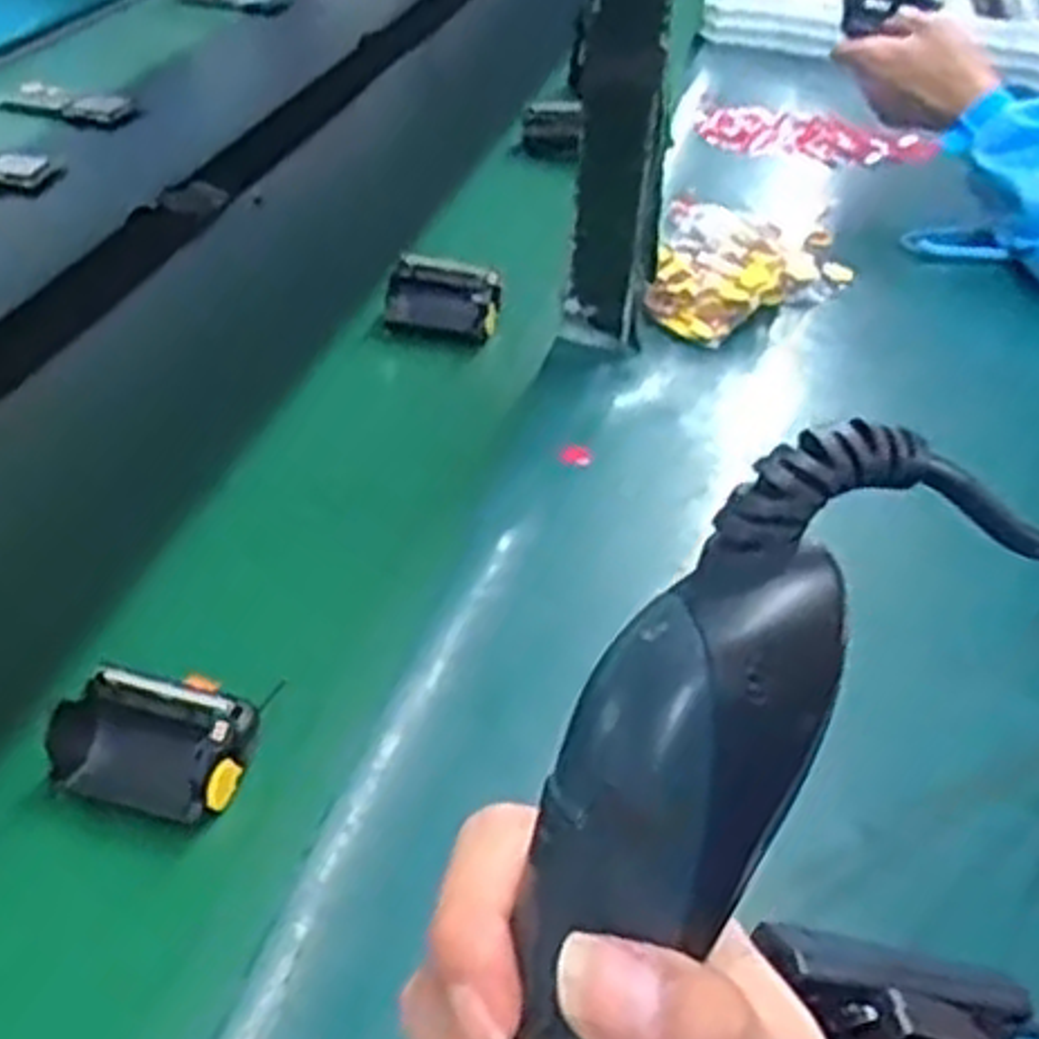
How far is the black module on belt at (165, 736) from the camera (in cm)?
52.1
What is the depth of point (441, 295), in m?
0.847
